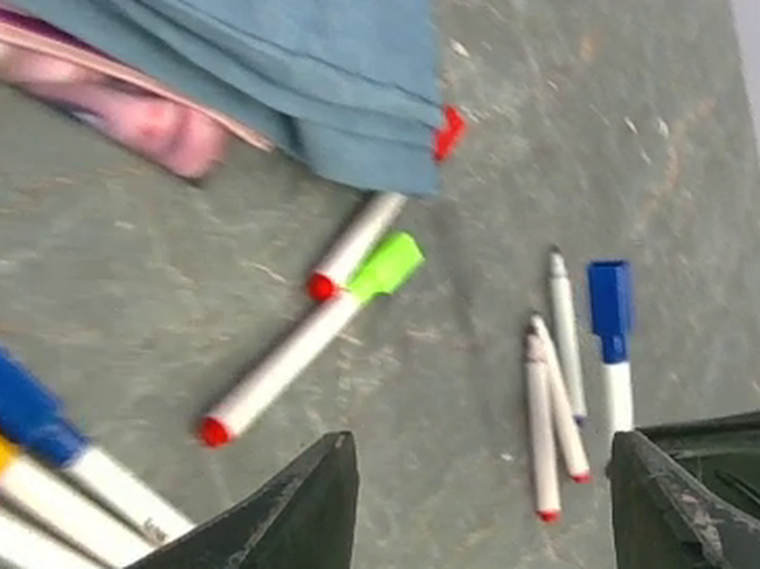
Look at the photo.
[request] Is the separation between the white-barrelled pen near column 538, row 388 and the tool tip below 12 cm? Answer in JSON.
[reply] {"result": false}
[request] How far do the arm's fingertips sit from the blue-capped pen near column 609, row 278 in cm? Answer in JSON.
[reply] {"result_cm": 12.1}
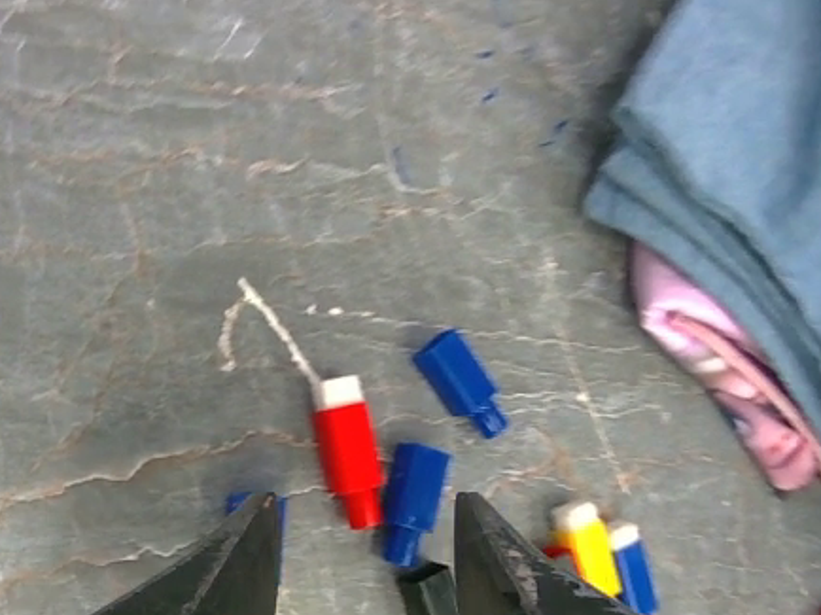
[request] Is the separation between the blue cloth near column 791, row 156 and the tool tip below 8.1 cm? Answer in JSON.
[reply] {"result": false}
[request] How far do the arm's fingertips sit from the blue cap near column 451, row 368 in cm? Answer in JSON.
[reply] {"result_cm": 7.2}
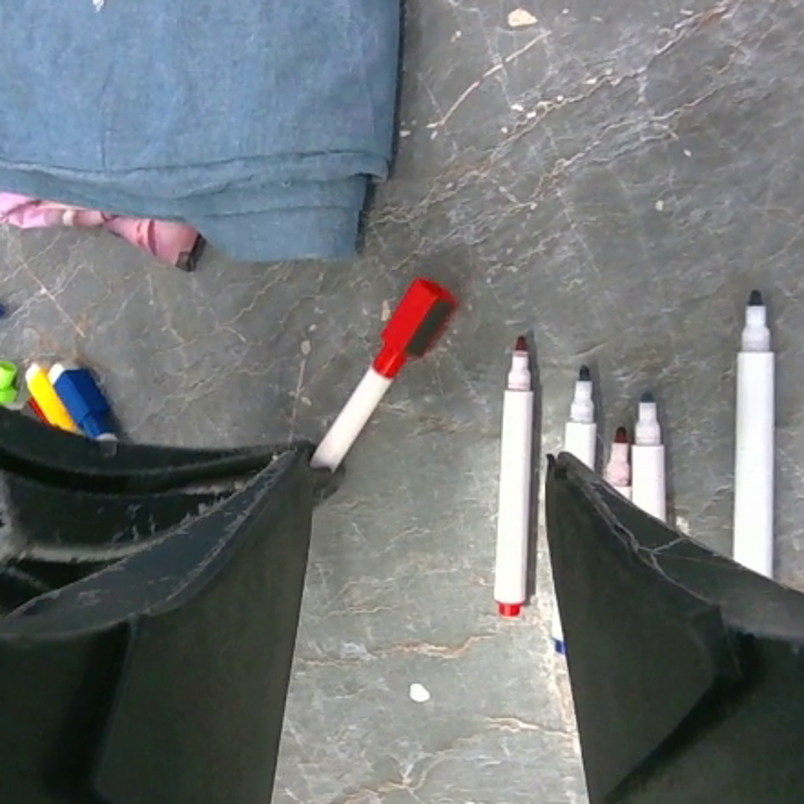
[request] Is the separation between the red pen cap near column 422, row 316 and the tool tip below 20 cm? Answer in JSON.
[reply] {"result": true}
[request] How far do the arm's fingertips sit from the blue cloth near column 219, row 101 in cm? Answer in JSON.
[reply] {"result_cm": 15.8}
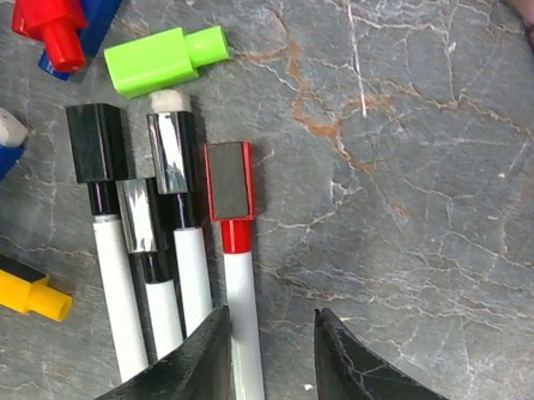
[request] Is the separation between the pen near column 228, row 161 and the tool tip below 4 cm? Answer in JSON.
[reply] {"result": false}
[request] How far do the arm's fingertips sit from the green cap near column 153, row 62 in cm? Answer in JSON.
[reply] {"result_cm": 8.5}
